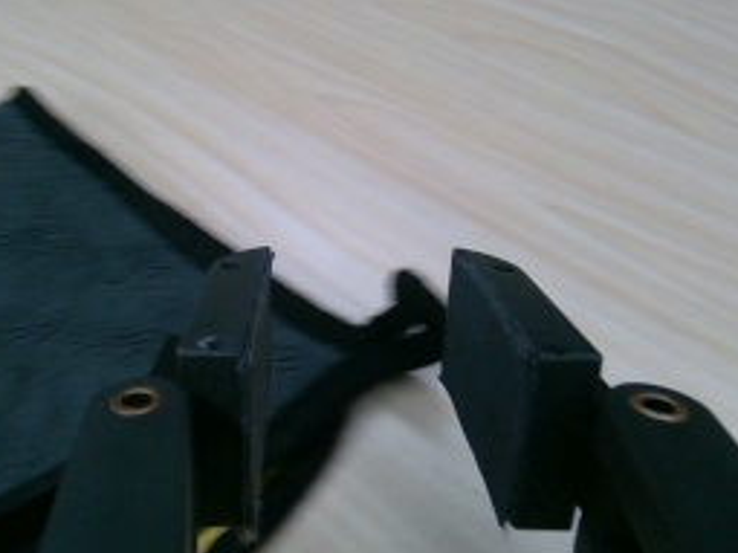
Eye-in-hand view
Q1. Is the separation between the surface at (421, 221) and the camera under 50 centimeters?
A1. yes

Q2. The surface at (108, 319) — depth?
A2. 18.5 centimeters

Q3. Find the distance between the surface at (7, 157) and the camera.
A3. 22.6 centimeters

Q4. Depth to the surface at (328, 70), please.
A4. 26.3 centimeters

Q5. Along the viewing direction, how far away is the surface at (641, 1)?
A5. 29.0 centimeters

